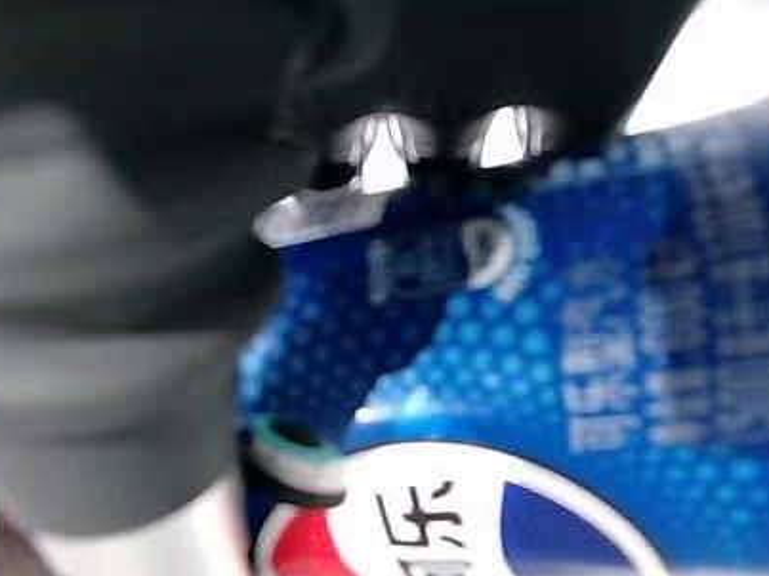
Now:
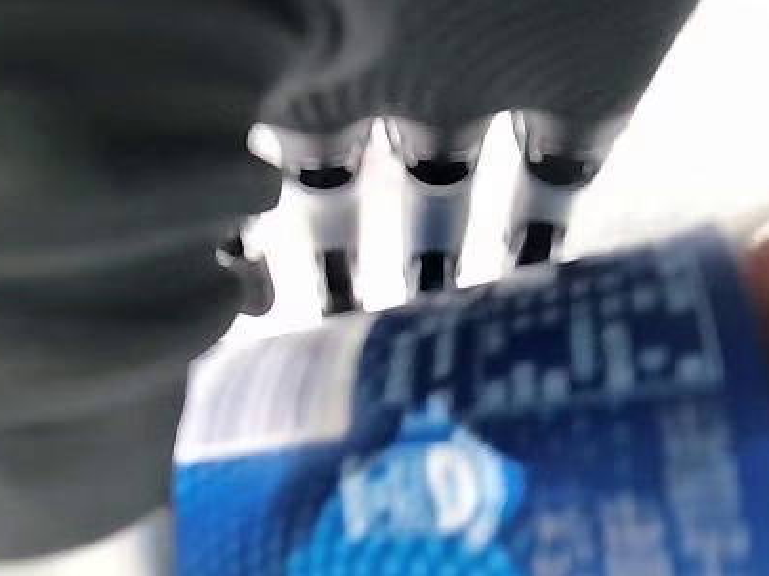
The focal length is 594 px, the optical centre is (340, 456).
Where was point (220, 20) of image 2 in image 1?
on the gripper
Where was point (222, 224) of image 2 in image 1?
on the gripper
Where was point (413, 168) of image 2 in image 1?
on the gripper
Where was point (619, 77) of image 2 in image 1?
on the gripper
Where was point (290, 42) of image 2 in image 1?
on the gripper
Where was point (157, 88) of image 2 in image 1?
on the gripper
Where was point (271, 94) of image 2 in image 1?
on the gripper
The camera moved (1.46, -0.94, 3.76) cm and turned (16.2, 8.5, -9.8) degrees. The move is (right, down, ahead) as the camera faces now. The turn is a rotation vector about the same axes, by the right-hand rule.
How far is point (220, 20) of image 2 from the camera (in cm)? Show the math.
In image 1: it moves with the camera, so can't triangulate
Depth ≈ 4.5 cm
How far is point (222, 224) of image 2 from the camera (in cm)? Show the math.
In image 1: it moves with the camera, so can't triangulate
Depth ≈ 5.6 cm
